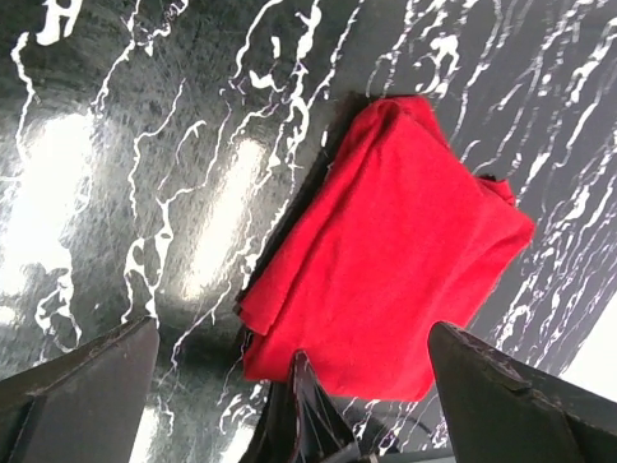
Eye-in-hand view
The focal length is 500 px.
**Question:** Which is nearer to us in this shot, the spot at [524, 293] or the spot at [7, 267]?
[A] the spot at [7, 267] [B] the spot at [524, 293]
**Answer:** [A]

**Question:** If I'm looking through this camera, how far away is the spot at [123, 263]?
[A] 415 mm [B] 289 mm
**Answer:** [B]

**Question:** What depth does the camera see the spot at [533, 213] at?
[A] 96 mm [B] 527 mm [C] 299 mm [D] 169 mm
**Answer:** [B]

